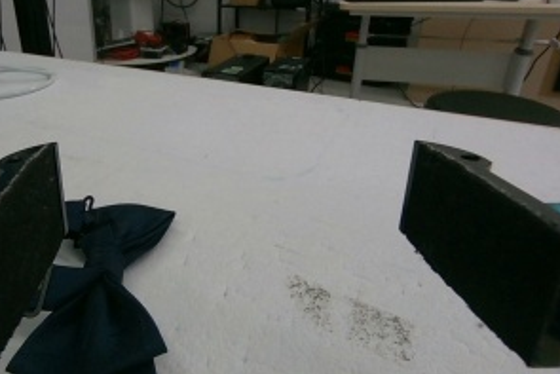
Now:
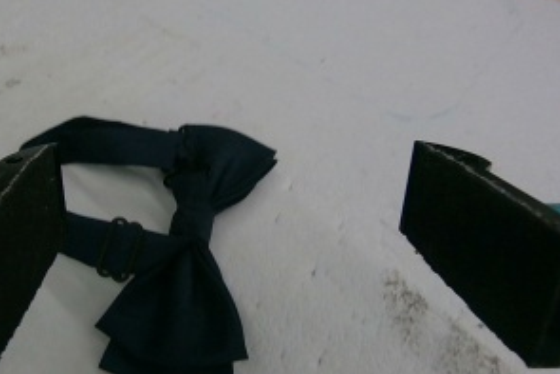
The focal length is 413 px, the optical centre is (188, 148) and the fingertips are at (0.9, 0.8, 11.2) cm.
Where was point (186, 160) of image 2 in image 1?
[93, 223]
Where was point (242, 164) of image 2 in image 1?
[145, 223]
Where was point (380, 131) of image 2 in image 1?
[262, 190]
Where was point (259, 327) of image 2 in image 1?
[181, 346]
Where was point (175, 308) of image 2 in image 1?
[90, 329]
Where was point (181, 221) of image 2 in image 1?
[91, 262]
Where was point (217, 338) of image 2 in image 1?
[133, 345]
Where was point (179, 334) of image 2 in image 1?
[95, 349]
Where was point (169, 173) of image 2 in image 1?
[79, 237]
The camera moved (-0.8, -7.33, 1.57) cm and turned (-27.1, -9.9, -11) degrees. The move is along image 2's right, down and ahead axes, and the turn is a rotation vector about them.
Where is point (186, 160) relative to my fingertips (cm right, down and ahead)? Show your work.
Match in image 1: (93, 223)
Lens distortion: small
With the camera's turn undone = (93, 223) rotated by (27.1, 9.9, 11) degrees = (171, 11)
Parallax in y = 11 - 160 = -149 px
Pixels from centre = 11 - 148 = -137 px
Depth = (focal length * move down - pixels from centre * move ahead) / parallax = (413 * (-7.33) - (-137) * 1.57) / (-149) = (-3027.29 - (-215.09)) / (-149) = -2812.2 / (-149) = 18.9 cm
Right of the camera = (x - centre x) * depth / focal length = (186 - 188) * 18.9 / 413 = -0.1 cm
Down from the camera = (y - centre y) * depth / focal length = (160 - 148) * 18.9 / 413 = 0.5 cm
Offset = (right, down, depth) - fingertips = (-0.1, 0.5, 18.9) - (0.9, 0.8, 11.2) = (-1.0, -0.3, 7.7) cm
Between the fingers? no
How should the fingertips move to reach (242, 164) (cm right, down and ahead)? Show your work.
Match in image 1: (145, 223)
Lens distortion: small
With the camera's turn undone = (145, 223) rotated by (27.1, 9.9, 11) degrees = (223, 21)
Parallax in y = 21 - 164 = -143 px
Pixels from centre = 21 - 148 = -127 px
Depth = (focal length * move down - pixels from centre * move ahead) / parallax = (413 * (-7.33) - (-127) * 1.57) / (-143) = (-3027.29 - (-199.39)) / (-143) = -2827.9 / (-143) = 19.8 cm
Right of the camera = (x - centre x) * depth / focal length = (242 - 188) * 19.8 / 413 = 2.6 cm
Down from the camera = (y - centre y) * depth / focal length = (164 - 148) * 19.8 / 413 = 0.8 cm
Offset = (right, down, depth) - fingertips = (2.6, 0.8, 19.8) - (0.9, 0.8, 11.2) = (1.7, 0.0, 8.6) cm
Between the fingers? no
